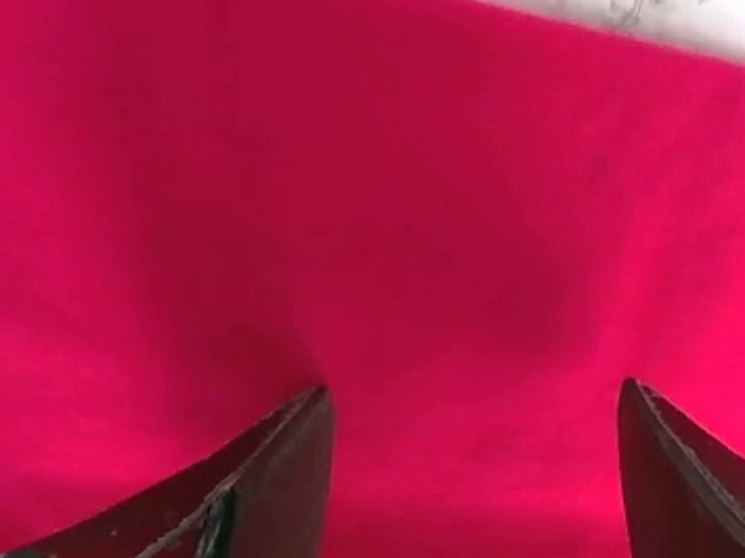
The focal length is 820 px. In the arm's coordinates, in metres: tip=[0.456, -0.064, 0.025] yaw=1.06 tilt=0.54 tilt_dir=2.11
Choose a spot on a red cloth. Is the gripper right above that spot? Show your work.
Red cloth: at (143, 181)
Where the gripper would land: (454, 380)
Gap right in the image ≈ -0.050 m
Gap up in the image ≈ 0.044 m
Image right, in the arm's axes = (cos(yaw), sin(yaw)) = (cos(1.06), sin(1.06)) = (0.489, 0.872)
Image up, in the arm's axes = (-sin(yaw), cos(yaw)) = (-0.872, 0.489)
Move = gap right · image right + gap up · image up = -0.050 · (0.489, 0.872) + 0.044 · (-0.872, 0.489) = (-0.063, -0.022) m
New position = tip + move = (0.456, -0.064) + (-0.063, -0.022) = (0.393, -0.086) m
Length of the move = √((-0.063)² + (-0.022)²) = 0.067 m
Lined up (within 0.02 m)? 0.067 ≥ 0.02, so no
